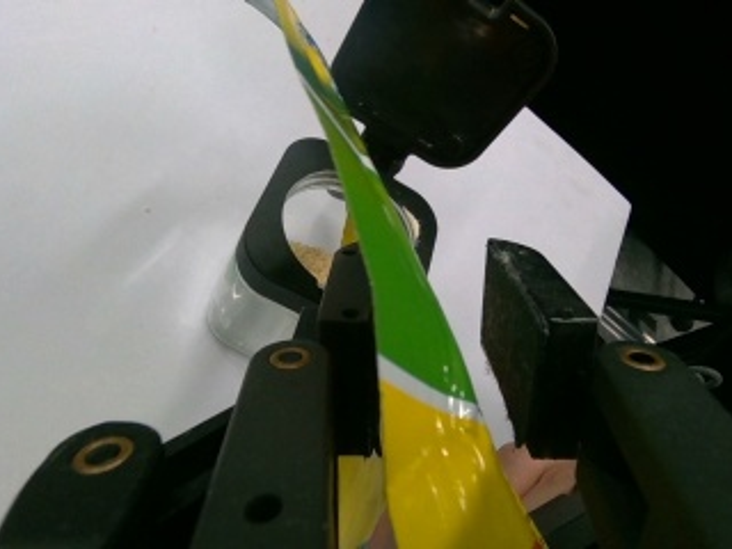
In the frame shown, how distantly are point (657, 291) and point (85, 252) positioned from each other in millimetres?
1559

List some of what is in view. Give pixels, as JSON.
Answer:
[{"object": "glass jar", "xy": [264, 300]}]

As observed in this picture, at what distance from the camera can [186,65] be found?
30.1 cm

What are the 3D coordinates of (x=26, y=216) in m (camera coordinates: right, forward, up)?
(-0.152, 0.227, 0.026)

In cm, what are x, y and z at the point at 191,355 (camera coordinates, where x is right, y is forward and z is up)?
(-8.1, 23.2, -3.8)

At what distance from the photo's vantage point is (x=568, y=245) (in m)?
0.387

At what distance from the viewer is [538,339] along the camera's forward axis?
0.077 meters

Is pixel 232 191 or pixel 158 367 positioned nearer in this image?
pixel 158 367

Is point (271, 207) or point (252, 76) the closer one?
point (271, 207)

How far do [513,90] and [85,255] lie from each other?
20.0 cm

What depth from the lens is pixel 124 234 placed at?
0.243 meters

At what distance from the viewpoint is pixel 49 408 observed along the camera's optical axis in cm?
20.0

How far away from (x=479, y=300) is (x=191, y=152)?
0.197m

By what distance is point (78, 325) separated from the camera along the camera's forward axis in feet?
0.714

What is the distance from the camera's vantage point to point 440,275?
0.319 meters

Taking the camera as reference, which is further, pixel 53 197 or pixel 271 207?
pixel 53 197

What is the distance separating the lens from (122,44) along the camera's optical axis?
0.943 ft
